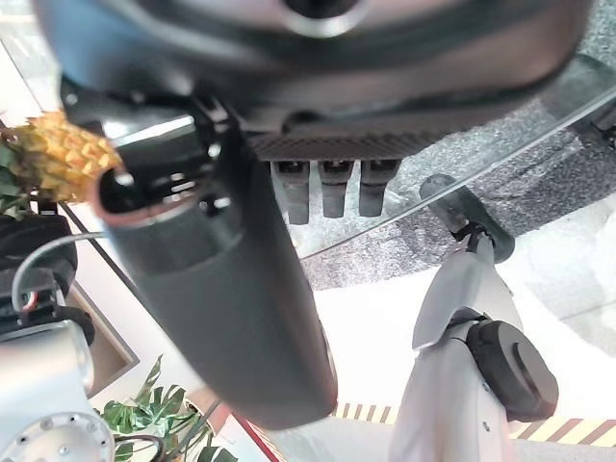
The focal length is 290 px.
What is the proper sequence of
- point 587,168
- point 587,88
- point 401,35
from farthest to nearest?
1. point 587,168
2. point 587,88
3. point 401,35

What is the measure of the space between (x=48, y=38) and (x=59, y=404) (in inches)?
10.39

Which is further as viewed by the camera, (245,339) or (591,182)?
(591,182)

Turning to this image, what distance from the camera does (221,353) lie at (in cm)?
7.4

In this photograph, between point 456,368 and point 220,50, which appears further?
point 456,368

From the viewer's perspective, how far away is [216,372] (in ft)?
0.257

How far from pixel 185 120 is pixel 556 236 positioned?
0.793 m

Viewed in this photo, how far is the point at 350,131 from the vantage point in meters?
0.063

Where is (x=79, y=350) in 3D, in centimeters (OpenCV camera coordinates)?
(-17.9, 8.8, 23.1)

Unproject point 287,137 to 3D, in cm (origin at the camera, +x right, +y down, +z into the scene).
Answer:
(-0.4, -2.3, 6.5)

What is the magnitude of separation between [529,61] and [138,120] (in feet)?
0.227

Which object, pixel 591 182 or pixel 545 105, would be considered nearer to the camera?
pixel 545 105

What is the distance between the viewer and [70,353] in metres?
0.227

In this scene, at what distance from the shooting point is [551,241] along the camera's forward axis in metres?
0.621

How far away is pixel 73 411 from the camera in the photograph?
21.5 centimetres

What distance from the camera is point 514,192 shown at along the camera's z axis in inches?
24.53

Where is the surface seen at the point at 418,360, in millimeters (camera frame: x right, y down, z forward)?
(117, 123, 296)

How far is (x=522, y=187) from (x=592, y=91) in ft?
1.745

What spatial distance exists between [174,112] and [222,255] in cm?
3.0

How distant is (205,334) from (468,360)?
0.915 ft

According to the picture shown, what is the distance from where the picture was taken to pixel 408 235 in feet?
2.592

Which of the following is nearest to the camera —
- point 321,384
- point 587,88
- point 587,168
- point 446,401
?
point 321,384

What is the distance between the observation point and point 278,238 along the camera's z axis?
74mm
